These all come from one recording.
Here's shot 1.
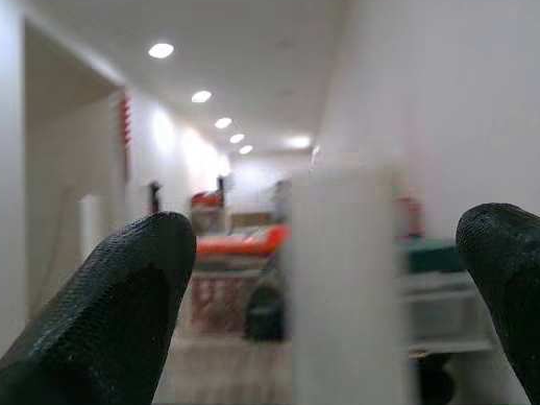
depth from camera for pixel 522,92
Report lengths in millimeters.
Maybe 763 mm.
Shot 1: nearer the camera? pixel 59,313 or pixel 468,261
Should be pixel 59,313.
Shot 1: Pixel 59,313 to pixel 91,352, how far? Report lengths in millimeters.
Around 7 mm, point to point.
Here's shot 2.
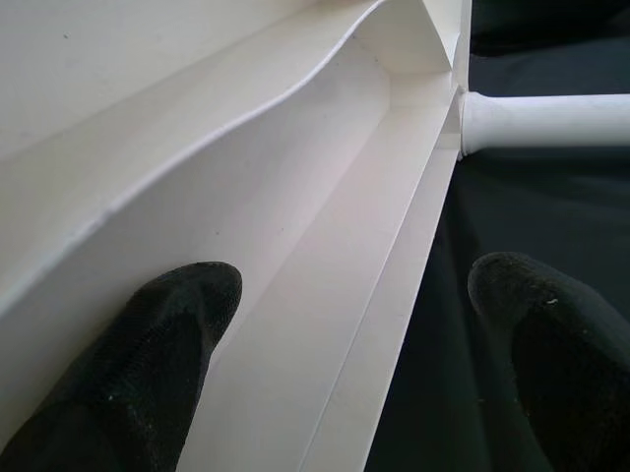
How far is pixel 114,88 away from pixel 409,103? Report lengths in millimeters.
189 mm
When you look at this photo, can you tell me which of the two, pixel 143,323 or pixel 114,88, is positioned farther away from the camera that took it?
Pixel 114,88.
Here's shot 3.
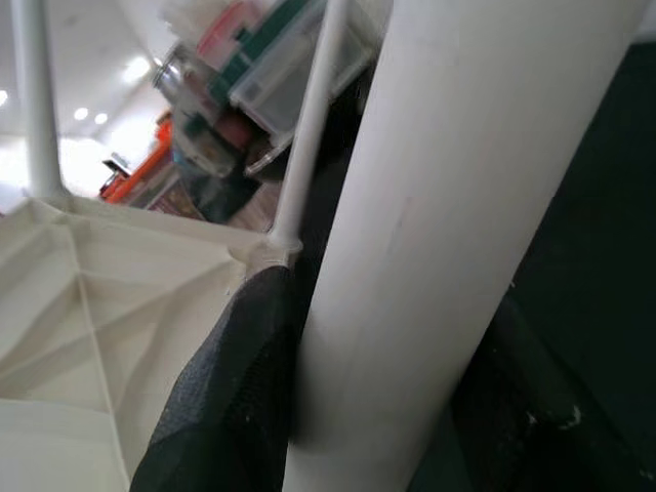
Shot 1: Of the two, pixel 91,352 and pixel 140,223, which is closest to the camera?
Pixel 91,352 is closest.
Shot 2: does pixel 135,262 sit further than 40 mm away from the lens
Yes
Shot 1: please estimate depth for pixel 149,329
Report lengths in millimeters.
I'd say 76 mm.
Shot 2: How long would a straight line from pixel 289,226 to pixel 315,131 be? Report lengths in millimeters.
Roughly 45 mm in a straight line.
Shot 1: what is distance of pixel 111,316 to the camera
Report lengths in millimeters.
The camera is 67 mm from pixel 111,316.
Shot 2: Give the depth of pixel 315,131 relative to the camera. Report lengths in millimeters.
Roughly 177 mm.
